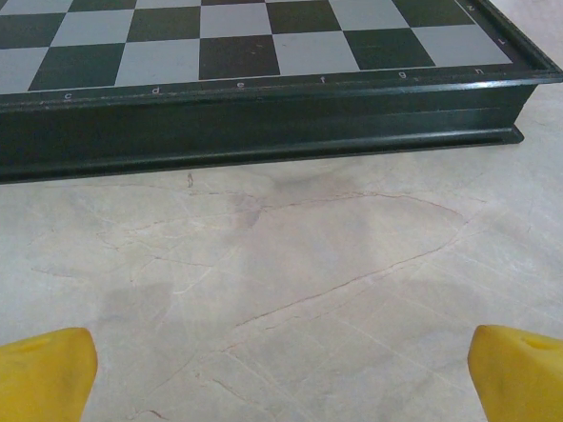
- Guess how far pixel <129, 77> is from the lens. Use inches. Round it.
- 7 in, roughly.
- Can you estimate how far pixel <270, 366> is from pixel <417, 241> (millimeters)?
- Close to 87 mm.
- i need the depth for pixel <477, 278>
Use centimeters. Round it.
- Depth: 16 cm.
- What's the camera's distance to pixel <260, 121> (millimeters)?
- Pixel <260, 121> sits about 188 mm away.
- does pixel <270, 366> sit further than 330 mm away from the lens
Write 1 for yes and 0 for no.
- 0
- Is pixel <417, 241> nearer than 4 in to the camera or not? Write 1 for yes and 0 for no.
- 0
